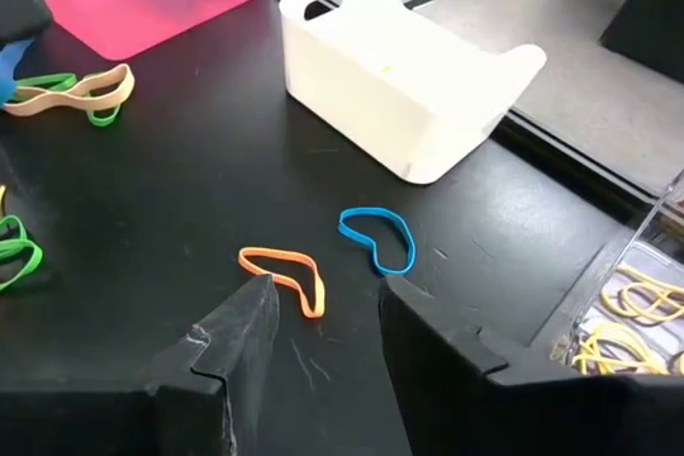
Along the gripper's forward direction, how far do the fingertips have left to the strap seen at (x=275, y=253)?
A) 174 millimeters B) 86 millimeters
A)
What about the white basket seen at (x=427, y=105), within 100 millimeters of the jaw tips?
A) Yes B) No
B)
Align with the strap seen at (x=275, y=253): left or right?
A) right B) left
B)
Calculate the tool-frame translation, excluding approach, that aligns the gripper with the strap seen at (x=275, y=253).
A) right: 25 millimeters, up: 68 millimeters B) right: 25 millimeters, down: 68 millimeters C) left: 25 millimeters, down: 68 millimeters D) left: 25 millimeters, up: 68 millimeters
C)
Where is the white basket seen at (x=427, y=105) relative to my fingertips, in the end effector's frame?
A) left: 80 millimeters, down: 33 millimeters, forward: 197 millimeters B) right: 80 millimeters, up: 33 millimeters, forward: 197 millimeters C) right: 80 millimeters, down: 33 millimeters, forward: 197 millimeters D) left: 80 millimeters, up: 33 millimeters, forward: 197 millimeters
B)
